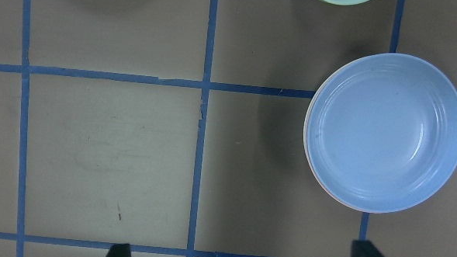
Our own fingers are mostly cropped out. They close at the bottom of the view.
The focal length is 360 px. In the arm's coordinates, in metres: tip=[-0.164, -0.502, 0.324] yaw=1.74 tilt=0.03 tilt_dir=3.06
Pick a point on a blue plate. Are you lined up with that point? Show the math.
Blue plate: at (380, 129)
Spot straight below the gripper: (220, 141)
Error right in the image ≈ 0.217 m
Error up in the image ≈ 0.013 m
Image right, in the arm's axes = (cos(yaw), sin(yaw)) = (cos(1.74), sin(1.74)) = (-0.168, 0.986)
Image up, in the arm's axes = (-sin(yaw), cos(yaw)) = (-0.986, -0.168)
Move = error right × image right + error up × image up = 0.217 × (-0.168, 0.986) + 0.013 × (-0.986, -0.168) = (-0.049, 0.212) m
Target = tip + move = (-0.164, -0.502) + (-0.049, 0.212) = (-0.213, -0.290) m
Length of the move = √((-0.049)² + 0.212²) = 0.218 m
Lined up (within 0.02 m)? 0.218 ≥ 0.02, so no
